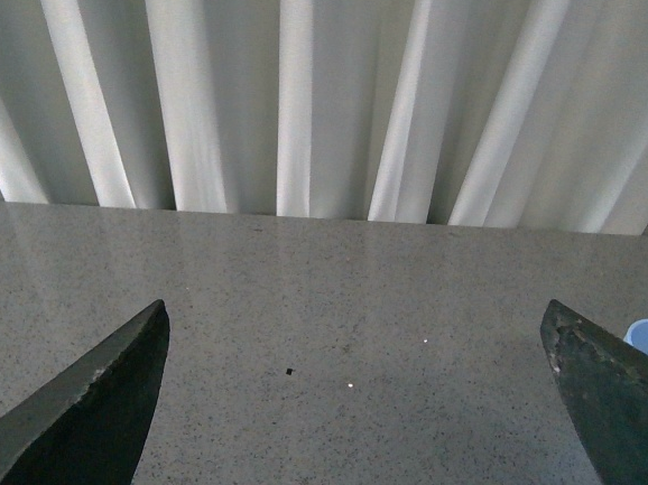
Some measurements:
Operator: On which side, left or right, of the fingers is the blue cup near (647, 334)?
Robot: Right.
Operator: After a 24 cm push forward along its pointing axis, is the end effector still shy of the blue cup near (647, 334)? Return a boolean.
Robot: False
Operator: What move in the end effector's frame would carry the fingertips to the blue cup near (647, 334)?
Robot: 26.1 cm to the right, 18.4 cm down and 18.3 cm forward.
